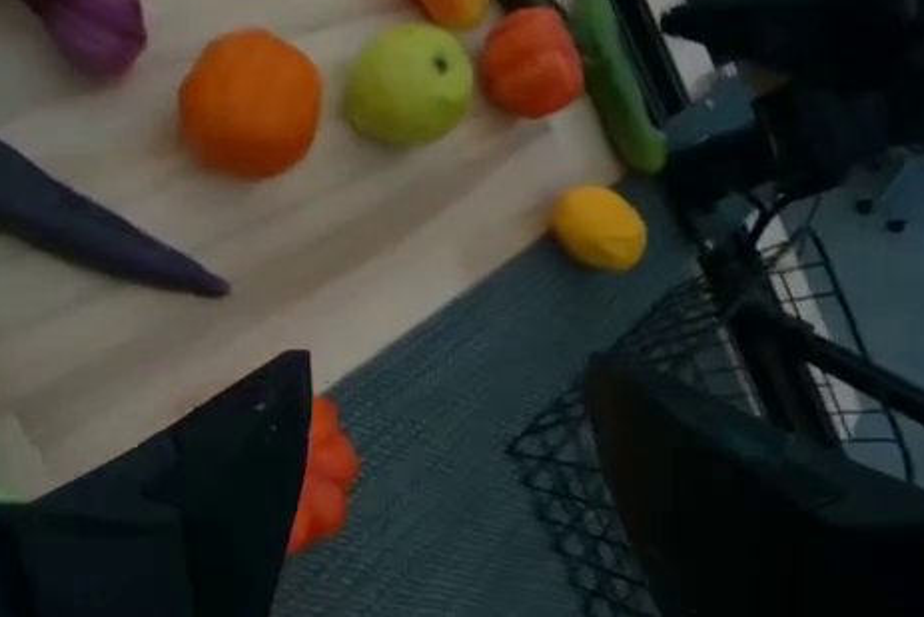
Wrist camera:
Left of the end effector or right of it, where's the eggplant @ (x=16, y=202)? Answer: left
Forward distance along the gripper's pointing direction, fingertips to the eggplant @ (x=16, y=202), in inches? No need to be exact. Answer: approximately 6 inches
